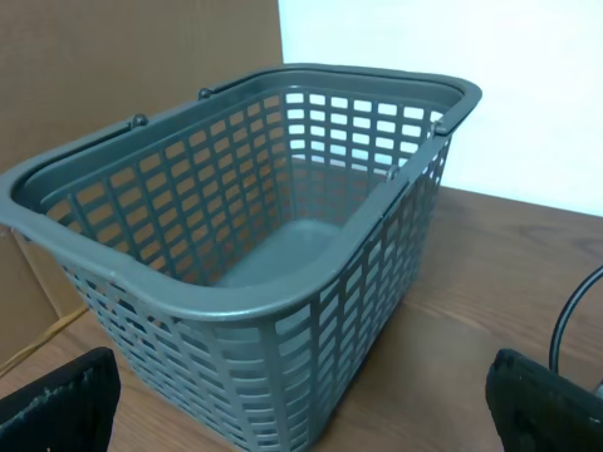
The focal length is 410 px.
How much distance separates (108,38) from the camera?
506 mm

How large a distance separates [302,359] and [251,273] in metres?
0.330

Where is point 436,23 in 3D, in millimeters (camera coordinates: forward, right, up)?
(674, 224, 337)

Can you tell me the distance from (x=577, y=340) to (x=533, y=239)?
21.0 centimetres

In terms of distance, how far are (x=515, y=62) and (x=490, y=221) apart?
0.262m

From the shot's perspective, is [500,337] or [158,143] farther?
[500,337]

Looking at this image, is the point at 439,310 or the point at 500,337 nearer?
the point at 500,337

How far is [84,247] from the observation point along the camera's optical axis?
23.6 centimetres

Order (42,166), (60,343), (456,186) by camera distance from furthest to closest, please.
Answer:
(456,186)
(60,343)
(42,166)

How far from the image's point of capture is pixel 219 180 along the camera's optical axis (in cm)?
53.0

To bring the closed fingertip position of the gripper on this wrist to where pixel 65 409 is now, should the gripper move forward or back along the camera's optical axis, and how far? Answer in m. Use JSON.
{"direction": "back", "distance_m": 0.019}

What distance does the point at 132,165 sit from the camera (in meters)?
0.412

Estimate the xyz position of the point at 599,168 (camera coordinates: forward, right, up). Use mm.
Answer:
(663, 488, 94)

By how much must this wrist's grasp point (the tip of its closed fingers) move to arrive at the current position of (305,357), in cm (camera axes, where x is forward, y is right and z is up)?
(19.9, 0.5, -6.1)

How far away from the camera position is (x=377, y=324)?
44.6cm

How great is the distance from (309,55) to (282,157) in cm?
30.2

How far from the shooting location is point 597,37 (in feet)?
1.903

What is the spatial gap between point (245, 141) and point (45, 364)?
0.390 meters

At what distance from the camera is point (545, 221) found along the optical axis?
69.8 cm

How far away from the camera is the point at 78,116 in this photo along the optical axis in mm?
498

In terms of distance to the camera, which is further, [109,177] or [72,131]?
[72,131]

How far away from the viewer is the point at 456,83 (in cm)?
46.3

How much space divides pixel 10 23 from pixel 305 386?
461 millimetres

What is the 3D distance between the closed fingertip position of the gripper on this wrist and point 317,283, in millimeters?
107

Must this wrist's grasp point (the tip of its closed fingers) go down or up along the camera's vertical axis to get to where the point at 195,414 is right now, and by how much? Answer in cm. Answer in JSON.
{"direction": "down", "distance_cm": 16.0}

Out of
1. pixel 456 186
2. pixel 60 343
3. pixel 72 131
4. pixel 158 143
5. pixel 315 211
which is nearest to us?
pixel 158 143

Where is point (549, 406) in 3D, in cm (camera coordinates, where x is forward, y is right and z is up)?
(7.1, 4.4, -3.2)
